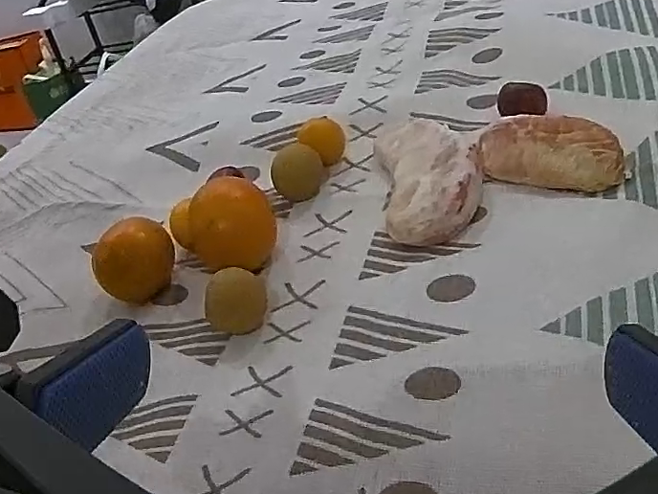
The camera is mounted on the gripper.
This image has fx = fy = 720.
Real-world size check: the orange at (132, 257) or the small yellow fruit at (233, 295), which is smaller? the small yellow fruit
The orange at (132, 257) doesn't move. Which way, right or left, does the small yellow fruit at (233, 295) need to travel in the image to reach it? left
